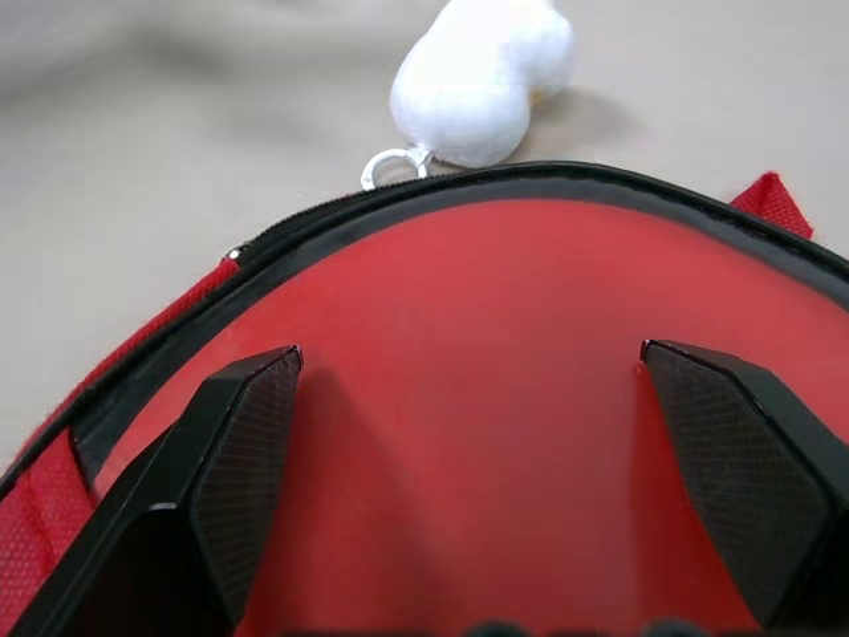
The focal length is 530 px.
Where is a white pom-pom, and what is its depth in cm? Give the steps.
Position in the image: (491, 59)
Edge pixels: (429, 31), (530, 111)
Span in the image = √((530 − 429)² + (111 − 31)²) = 129 px
Physical span ≈ 3.9 cm
Depth = focal length × physical span / span in the image = 530 × 3.9 / 129 = 16.0 cm
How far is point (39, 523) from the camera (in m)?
0.086
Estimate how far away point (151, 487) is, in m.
0.059
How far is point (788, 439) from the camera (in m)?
0.063
